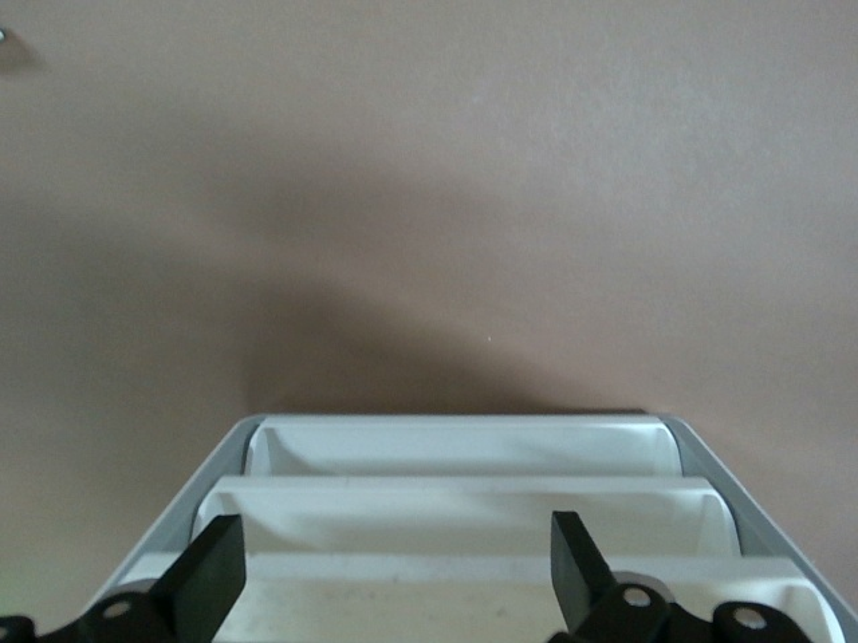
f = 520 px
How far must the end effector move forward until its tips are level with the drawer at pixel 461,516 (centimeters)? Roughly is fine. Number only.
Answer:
9
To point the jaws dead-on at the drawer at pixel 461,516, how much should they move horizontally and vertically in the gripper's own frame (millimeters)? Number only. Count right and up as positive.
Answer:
(24, -38)
